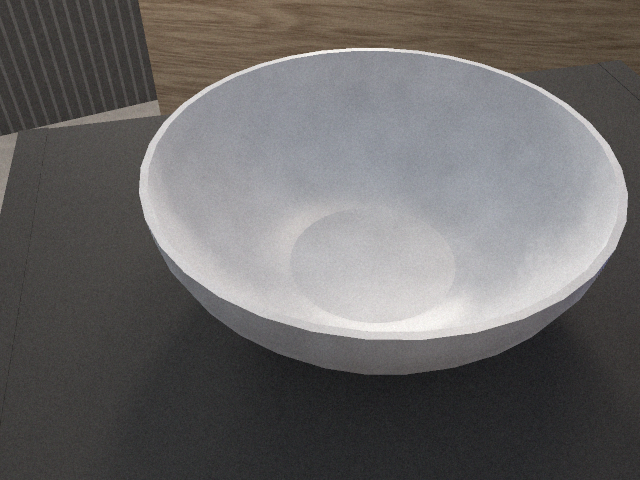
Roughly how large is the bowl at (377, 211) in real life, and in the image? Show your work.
True size ≈ 16.6 cm
Edge pixels: (143, 211), (626, 211)
Size in the image = 626 - 143 = 483 px
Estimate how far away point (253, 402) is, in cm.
24.1
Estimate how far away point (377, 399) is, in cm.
24.1
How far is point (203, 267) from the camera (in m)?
0.26
